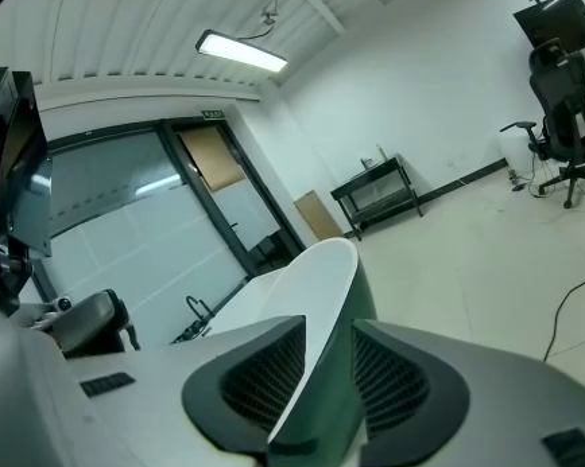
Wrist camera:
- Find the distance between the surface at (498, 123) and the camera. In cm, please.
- about 151.4 centimeters
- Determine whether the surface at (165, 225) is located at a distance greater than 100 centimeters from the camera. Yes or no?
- yes
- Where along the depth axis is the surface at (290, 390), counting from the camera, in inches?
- about 3.7 inches
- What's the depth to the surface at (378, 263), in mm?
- about 1986 millimeters
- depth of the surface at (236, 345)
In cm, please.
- about 7.8 centimeters
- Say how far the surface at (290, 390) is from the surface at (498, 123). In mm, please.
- about 3217 millimeters
